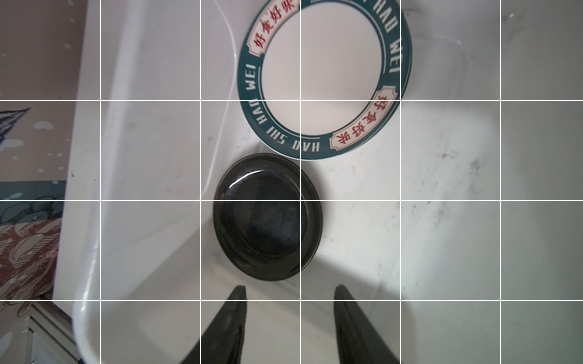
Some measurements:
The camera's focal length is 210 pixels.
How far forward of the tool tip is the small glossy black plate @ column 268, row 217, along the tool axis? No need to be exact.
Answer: About 16 centimeters.
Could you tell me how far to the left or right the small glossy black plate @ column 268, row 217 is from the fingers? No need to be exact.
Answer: 3 centimeters left.
